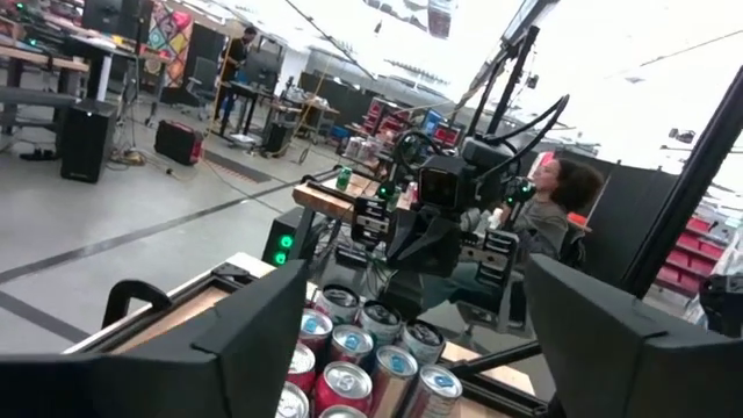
> Is the silver-and-red can at (337, 302) less than 90 millimeters wide from edge to edge? Answer yes or no.
Yes
> In camera-relative terms, what left/right, up/down and forward/back movement carries the red can at (316, 330) to the position of the silver-and-red can at (337, 302)? Answer in mm. A rough figure will do. Positive means right and down and forward.
(21, -24, 42)
